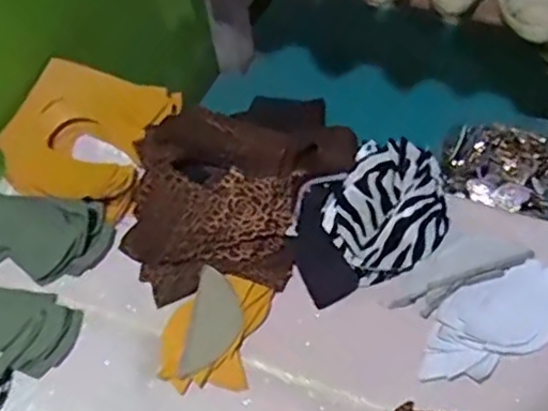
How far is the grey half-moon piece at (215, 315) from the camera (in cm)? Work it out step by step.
Endpoints: (211, 266), (185, 379)
Real size ≈ 10.3 cm
Apparent size = √((211 − 185)² + (379 − 266)²) = 116 px
Focal length ≈ 670 px
Distance from the camera = focal length × real size / apparent size = 670 × 10.3 / 116 = 59.5 cm
